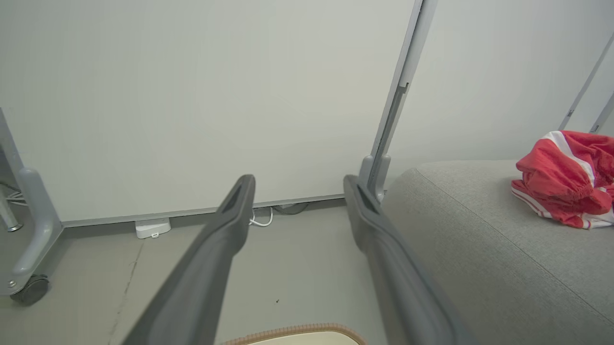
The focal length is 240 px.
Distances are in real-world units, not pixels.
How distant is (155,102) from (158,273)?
0.431 meters

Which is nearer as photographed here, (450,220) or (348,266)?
(450,220)

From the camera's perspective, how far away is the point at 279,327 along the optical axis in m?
0.520

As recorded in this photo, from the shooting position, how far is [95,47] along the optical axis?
1.489 ft

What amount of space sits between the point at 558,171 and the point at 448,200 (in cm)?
17.6

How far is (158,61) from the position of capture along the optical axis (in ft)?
1.649

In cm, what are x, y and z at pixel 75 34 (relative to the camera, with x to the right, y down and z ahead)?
(-45.4, -25.7, 43.3)

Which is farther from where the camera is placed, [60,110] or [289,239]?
[289,239]

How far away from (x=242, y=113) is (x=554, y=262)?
0.670 m

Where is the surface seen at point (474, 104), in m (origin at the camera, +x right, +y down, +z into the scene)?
(0.643, -0.233, 0.882)

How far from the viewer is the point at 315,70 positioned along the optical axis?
62.9cm

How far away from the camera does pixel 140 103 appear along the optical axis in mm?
530

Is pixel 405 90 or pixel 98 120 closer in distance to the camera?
pixel 98 120

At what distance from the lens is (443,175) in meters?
0.532

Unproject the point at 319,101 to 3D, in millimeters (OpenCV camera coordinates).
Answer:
(37, -184, 677)

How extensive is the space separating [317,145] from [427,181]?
33.8cm

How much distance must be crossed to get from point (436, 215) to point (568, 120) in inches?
52.50

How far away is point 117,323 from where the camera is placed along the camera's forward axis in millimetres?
477

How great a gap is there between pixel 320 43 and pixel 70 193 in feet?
2.445

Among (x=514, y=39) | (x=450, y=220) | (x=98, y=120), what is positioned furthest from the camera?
(x=514, y=39)

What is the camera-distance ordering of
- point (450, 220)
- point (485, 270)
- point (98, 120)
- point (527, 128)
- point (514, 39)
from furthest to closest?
point (527, 128)
point (514, 39)
point (98, 120)
point (450, 220)
point (485, 270)

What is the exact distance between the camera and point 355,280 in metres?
0.656

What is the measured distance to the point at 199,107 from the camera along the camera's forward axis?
0.578 m
